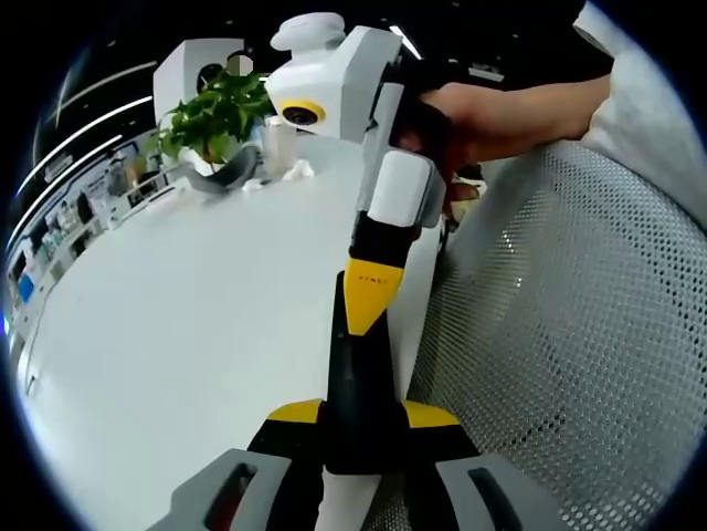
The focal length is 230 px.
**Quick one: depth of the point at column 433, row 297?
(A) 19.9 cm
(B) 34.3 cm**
A

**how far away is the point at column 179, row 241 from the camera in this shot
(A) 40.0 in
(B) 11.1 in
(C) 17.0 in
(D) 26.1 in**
B

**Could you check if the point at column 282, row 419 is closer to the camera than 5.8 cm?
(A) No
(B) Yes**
A

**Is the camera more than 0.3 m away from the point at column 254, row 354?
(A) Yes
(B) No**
B

